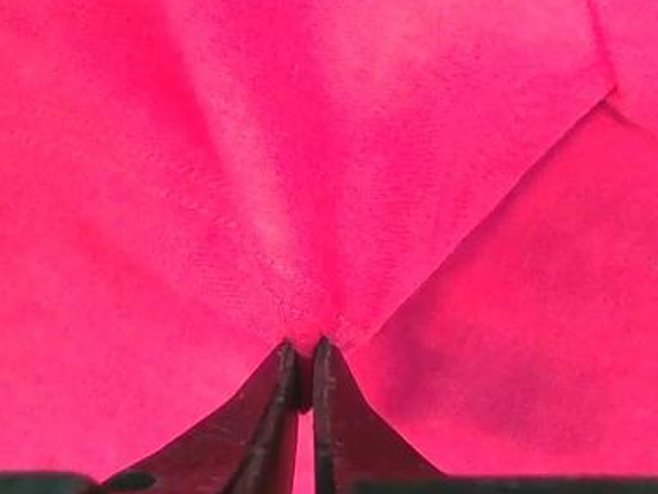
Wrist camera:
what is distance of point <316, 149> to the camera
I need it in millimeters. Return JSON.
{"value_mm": 150}
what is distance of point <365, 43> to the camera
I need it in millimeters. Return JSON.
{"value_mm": 148}
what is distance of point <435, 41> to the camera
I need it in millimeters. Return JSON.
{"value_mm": 146}
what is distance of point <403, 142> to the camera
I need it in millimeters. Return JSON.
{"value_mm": 150}
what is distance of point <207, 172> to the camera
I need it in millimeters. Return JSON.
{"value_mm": 159}
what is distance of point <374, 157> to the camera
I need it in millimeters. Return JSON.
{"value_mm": 150}
